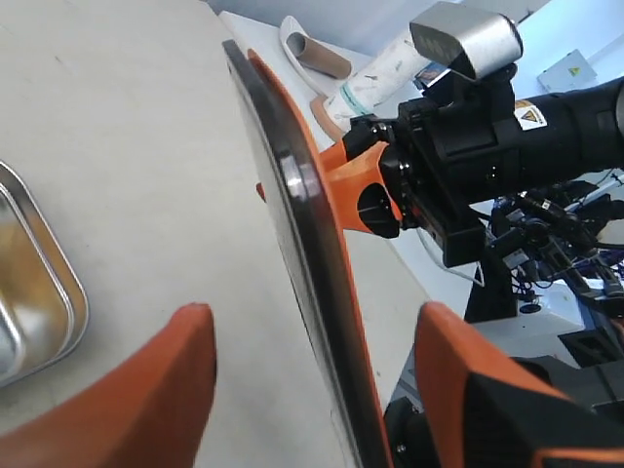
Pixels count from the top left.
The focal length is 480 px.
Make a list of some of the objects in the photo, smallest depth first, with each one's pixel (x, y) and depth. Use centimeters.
1. silver metal tray: [44, 311], 30.6 cm
2. brown cardboard tube: [312, 55], 118.8 cm

